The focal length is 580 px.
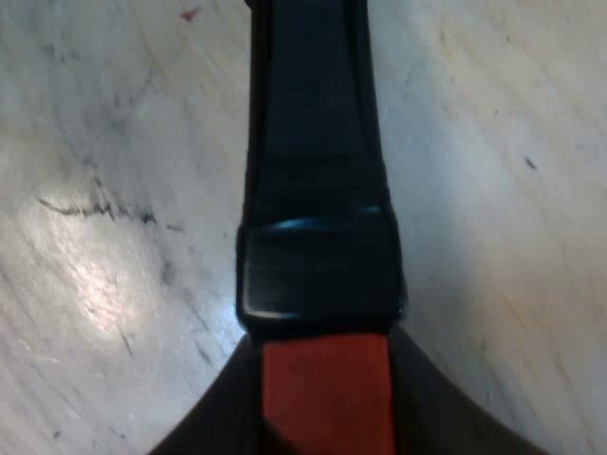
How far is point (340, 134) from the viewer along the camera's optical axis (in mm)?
94

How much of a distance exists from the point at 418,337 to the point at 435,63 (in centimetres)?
7.8

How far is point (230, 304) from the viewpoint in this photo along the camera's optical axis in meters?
0.156

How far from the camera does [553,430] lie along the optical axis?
0.497ft

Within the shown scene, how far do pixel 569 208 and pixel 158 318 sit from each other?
0.116 metres

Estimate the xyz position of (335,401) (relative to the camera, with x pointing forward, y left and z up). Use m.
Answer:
(0.086, -0.003, -0.024)

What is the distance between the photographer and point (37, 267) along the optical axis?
0.158 m

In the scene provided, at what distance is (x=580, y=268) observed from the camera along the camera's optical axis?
0.158 metres

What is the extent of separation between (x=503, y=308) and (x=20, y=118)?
5.65 inches

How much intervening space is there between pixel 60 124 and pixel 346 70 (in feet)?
0.332

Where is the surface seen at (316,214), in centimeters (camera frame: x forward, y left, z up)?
(9.0, -0.1, 0.4)

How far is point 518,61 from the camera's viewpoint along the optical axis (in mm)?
166

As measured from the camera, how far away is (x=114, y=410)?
0.152m

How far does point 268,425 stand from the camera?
85 millimetres

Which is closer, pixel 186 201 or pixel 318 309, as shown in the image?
pixel 318 309

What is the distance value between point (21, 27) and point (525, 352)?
0.551ft

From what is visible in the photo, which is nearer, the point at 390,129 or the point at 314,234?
the point at 314,234

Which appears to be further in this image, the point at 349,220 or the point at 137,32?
the point at 137,32

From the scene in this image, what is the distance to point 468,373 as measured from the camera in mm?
154

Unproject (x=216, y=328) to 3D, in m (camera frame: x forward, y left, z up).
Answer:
(0.156, 0.026, -0.024)

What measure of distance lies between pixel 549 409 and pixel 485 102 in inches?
3.34
